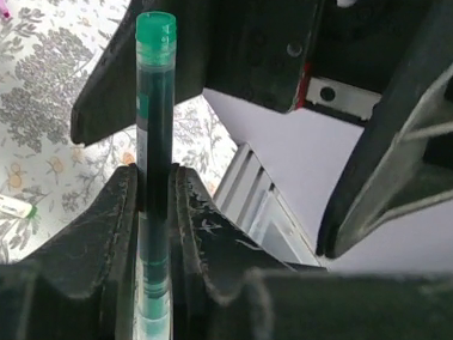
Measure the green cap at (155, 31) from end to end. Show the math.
Actual size ≈ 1.3 cm
Edges: (155, 11), (155, 65)
Size in pixels = 65 - 11 = 54 px
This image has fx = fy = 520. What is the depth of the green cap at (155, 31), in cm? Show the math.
Depth = focal length · actual size / size in pixels = 520 · 1.3 / 54 = 12.5 cm
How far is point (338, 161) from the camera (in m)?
0.691
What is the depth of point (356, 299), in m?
0.033
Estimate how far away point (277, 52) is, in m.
0.194
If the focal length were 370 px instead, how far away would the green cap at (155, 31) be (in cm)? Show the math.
Depth = focal length · actual size / size in pixels = 370 · 1.3 / 54 = 8.9 cm
